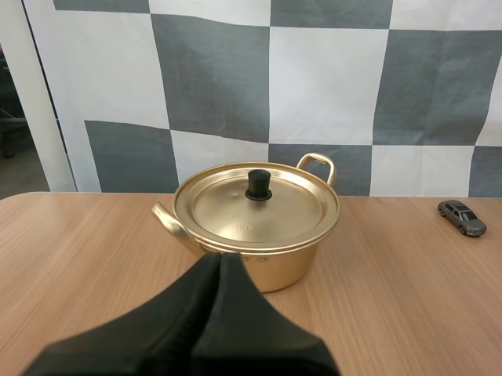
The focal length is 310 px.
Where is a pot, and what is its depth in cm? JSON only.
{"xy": [259, 234], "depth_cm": 26.4}
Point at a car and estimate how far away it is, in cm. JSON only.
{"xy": [462, 218], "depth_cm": 38.4}
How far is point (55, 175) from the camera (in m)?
0.517
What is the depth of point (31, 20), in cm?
42.7
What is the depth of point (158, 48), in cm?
42.3
